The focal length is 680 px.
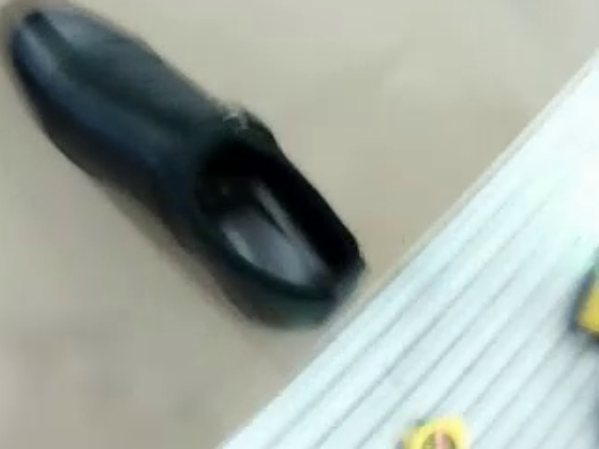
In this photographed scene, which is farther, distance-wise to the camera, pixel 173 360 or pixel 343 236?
pixel 173 360

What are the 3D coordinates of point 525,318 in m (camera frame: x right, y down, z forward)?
(0.233, 0.092, 0.671)

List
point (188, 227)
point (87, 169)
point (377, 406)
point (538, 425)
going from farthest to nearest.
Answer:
1. point (538, 425)
2. point (377, 406)
3. point (87, 169)
4. point (188, 227)

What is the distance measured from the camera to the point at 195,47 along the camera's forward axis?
45.0cm

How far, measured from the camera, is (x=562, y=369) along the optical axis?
0.678 meters

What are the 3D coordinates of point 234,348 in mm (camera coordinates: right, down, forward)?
(-40, 77, 415)

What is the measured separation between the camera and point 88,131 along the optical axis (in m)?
0.363

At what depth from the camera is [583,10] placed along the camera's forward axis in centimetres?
60.9

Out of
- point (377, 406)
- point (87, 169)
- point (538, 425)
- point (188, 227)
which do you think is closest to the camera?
point (188, 227)

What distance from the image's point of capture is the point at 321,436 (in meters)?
0.569

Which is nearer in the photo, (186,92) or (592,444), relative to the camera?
(186,92)

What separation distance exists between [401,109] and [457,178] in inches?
2.60

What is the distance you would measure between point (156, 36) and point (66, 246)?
0.155 meters

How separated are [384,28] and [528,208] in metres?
0.290

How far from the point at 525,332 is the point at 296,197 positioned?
1.288 ft

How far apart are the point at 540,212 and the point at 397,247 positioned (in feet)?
0.990

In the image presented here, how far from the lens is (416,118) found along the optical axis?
502 millimetres

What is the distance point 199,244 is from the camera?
0.345 m

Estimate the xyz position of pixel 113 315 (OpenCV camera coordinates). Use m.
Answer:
(-0.110, 0.053, 0.391)

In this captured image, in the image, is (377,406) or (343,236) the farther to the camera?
(377,406)

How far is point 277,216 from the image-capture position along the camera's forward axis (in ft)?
1.279

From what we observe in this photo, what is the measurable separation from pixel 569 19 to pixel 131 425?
0.524 metres

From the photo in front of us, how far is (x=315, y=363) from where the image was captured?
0.580 meters
